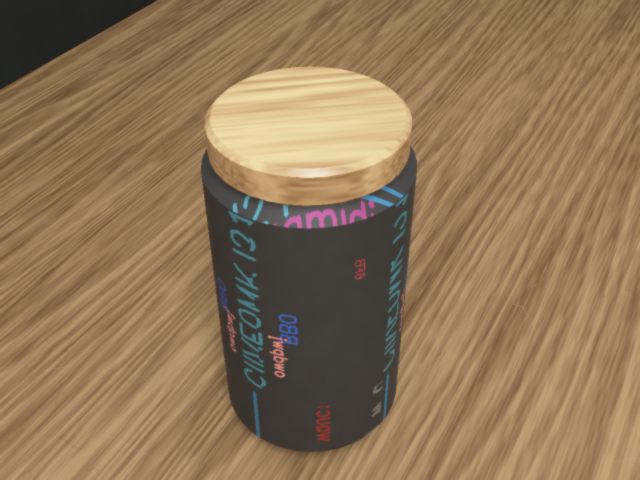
- nearer the camera, the jar located at <310, 250> or the point at <577, 115>: the jar located at <310, 250>
- distance the jar located at <310, 250> to the point at <362, 120>: 4.8 cm
- sensor-to-point at <268, 323> distance: 28.3 cm
- nearer the camera, the point at <397, 336> or the point at <354, 208>: the point at <354, 208>
- viewer distance to the point at <517, 284>: 41.8 cm
- Euclidean distance the point at <577, 115> to the point at <447, 206>: 15.2 cm
- the point at <362, 120> z-depth: 26.3 cm
